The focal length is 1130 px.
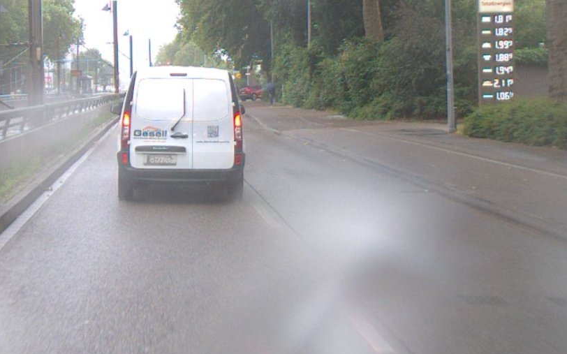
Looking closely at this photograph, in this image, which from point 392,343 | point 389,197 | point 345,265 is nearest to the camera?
point 392,343

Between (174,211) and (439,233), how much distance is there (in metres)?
3.53

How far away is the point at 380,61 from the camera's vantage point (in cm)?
4729

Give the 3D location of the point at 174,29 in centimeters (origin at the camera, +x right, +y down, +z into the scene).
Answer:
(-141, -182, 1449)

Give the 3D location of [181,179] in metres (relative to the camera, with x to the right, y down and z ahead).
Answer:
(-1.31, 0.03, 14.50)

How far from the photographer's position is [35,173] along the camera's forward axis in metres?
17.3

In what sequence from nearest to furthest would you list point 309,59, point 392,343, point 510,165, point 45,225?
point 392,343 < point 45,225 < point 510,165 < point 309,59

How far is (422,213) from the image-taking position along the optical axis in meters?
14.6

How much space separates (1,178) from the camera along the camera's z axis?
15.1 m

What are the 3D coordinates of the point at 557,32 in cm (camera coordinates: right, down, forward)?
(655, -331, 2752)

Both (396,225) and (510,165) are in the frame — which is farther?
(510,165)

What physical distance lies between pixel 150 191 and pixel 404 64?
31222mm

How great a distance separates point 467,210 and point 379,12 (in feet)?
120

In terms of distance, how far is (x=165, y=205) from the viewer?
1461cm

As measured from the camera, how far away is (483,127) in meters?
30.0

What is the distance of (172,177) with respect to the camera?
14.5 meters

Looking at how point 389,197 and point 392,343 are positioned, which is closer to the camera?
point 392,343

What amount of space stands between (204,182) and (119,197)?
111 centimetres

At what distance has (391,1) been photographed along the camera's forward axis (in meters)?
53.4

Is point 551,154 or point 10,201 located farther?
point 551,154

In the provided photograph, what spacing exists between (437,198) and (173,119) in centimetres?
426

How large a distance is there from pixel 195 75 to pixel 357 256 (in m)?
4.70

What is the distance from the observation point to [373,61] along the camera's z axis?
1946 inches
